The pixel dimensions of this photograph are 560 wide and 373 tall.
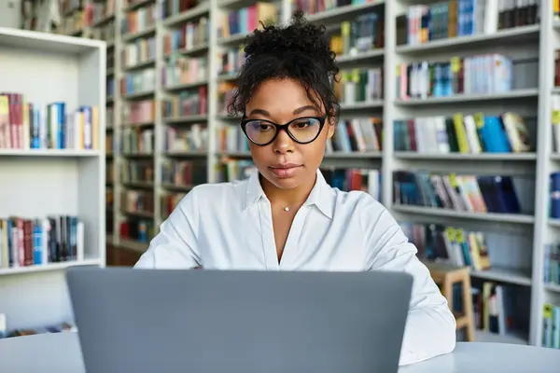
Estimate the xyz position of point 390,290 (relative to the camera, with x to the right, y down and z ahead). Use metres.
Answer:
(0.09, 0.09, 0.48)

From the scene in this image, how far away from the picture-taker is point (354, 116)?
13.9ft

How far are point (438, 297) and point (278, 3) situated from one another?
4217 mm

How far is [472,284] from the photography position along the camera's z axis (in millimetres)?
3547

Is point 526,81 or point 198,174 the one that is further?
point 198,174

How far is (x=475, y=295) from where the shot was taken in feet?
10.9

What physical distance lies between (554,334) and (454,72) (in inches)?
62.4

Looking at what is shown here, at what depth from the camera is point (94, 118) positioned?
2764 millimetres

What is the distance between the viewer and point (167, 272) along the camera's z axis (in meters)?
0.48

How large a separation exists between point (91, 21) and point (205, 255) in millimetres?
6652

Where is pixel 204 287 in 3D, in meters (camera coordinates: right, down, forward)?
(-0.06, 0.09, 0.48)

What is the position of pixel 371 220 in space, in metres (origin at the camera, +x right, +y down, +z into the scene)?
(0.19, 0.07, 1.20)

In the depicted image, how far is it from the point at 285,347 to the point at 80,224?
8.06 ft

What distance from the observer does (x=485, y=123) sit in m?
3.23

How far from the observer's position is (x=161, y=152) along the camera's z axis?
589 centimetres

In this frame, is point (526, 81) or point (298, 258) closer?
point (298, 258)

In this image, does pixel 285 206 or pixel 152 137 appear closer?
pixel 285 206

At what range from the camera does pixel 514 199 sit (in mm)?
3225

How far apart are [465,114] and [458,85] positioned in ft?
0.92

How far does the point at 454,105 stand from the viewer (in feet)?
12.1

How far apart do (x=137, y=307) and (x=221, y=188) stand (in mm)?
864

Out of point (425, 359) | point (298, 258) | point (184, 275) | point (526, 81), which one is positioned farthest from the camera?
point (526, 81)

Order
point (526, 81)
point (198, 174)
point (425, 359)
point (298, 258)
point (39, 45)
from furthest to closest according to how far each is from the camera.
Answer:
point (198, 174), point (526, 81), point (39, 45), point (298, 258), point (425, 359)
